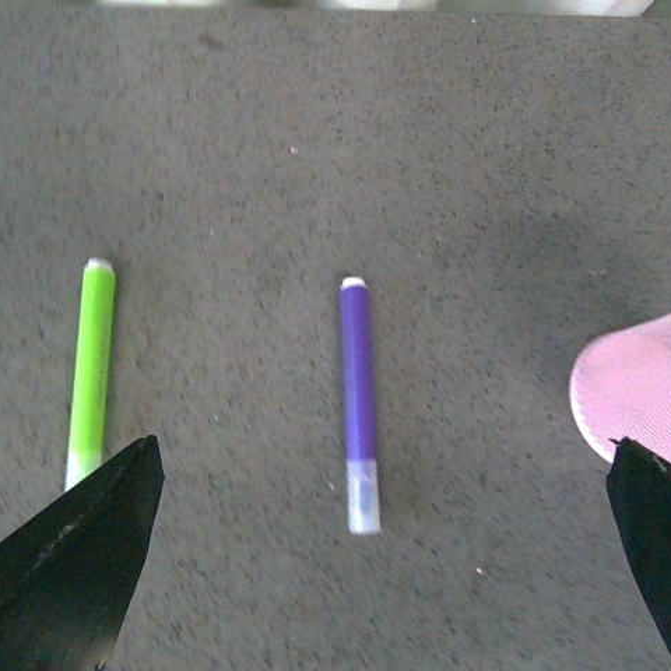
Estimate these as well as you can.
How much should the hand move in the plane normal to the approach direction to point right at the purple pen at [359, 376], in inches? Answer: Go 0.3 inches right and 3.6 inches down.
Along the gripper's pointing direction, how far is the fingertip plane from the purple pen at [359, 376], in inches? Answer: 6.5 inches in the pointing direction.
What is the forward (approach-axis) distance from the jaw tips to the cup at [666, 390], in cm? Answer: 12.0 centimeters along the approach axis.
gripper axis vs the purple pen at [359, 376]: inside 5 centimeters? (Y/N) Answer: N
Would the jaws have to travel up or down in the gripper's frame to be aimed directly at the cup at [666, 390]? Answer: Move down.
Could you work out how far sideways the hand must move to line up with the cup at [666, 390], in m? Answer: About 0.137 meters right, I think.
